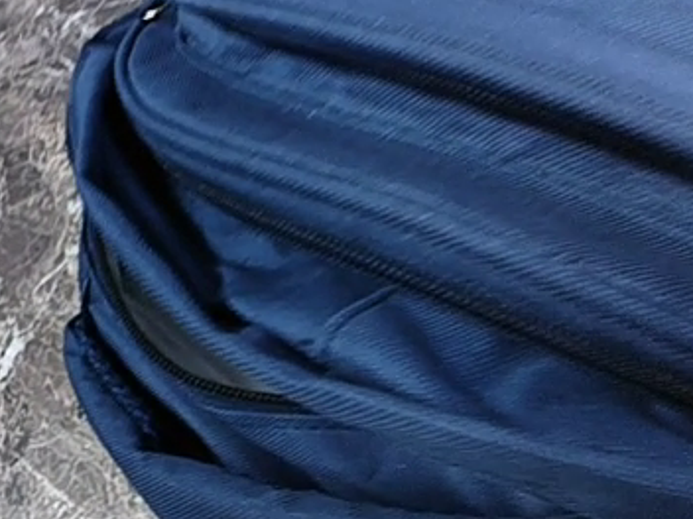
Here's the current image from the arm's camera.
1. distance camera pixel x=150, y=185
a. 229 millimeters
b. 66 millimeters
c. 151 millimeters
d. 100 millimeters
c.
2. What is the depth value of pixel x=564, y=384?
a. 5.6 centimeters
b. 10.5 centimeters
b.
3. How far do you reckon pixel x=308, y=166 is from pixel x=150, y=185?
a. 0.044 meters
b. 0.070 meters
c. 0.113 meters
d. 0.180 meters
a.
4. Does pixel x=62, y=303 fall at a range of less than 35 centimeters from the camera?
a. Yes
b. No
a.
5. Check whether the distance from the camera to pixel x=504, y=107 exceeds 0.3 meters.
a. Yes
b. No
b.
